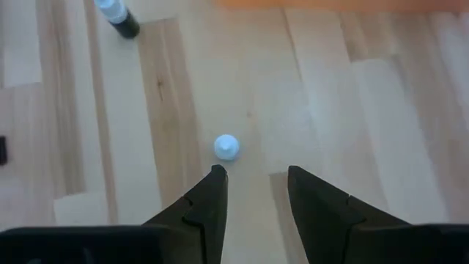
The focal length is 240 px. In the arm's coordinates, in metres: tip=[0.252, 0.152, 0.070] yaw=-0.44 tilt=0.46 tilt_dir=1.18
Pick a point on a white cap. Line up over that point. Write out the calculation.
White cap: pixel (116, 12)
Going straight down, the gripper lands at: (250, 166)
Gap right in the picture: about -0.100 m
Gap up in the picture: about 0.114 m
Picture right, in the arm's axes = (cos(yaw), sin(yaw)) = (cos(-0.44), sin(-0.44)) = (0.905, -0.426)
Picture up, in the arm's axes = (-sin(yaw), cos(yaw)) = (0.426, 0.905)
Move = gap right * picture right + gap up * picture up = -0.100 * (0.905, -0.426) + 0.114 * (0.426, 0.905) = (-0.042, 0.146) m
Goal = tip + move = (0.252, 0.152) + (-0.042, 0.146) = (0.210, 0.298) m
Length of the move = sqrt((-0.042)^2 + 0.146^2) = 0.152 m
Lined up before the move (within 0.02 m)? 0.152 >= 0.02, so no
